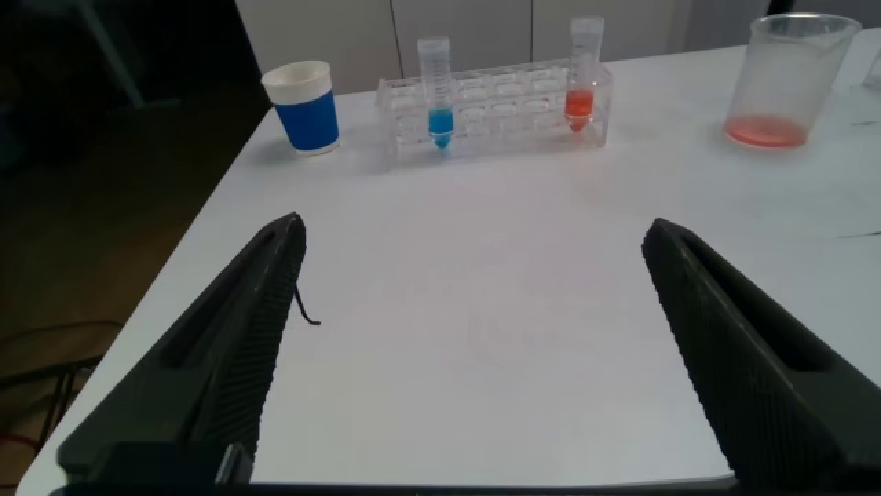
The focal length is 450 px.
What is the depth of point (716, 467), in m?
0.226
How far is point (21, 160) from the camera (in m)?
2.442
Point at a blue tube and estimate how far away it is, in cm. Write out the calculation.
Pixel: (439, 90)
Endpoints: (433, 37), (439, 149)
Size in pixels = √((439 − 433)² + (149 − 37)²) = 112 px
Real size ≈ 11.0 cm
Distance from the camera = focal length × real size / size in pixels = 450 × 11.0 / 112 = 44.2 cm
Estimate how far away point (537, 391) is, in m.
0.269
